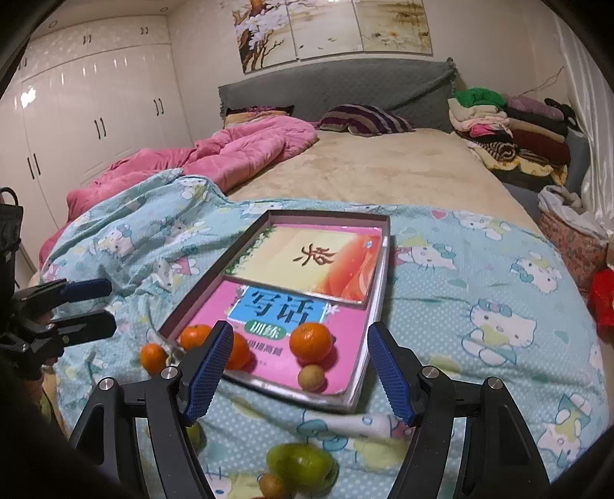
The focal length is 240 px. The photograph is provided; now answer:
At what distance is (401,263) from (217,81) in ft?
8.98

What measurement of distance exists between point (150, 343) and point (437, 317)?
34.1 centimetres

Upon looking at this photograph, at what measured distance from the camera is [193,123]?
230.0cm

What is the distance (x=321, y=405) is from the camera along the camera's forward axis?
0.506ft

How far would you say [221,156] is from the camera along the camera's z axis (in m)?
0.70

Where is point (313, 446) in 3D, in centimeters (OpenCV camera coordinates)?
(0.8, 13.9, 14.1)

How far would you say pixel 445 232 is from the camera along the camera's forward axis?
350 mm

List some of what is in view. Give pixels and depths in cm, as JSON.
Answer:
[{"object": "green fruit", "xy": [301, 464], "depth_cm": 11.8}, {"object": "white pen-like stick", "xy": [360, 422], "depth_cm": 13.9}]

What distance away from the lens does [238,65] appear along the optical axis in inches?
68.33

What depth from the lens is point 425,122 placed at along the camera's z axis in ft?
4.61

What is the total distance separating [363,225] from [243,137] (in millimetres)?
1126

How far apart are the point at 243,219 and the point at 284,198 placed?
0.364 feet

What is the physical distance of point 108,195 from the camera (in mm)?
624

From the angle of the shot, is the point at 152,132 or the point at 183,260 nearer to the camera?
the point at 183,260

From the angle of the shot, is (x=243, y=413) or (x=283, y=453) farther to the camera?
(x=243, y=413)

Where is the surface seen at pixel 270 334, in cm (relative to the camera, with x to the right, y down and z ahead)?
(-3.5, 7.8, 24.9)

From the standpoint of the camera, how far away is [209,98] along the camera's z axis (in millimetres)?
2040
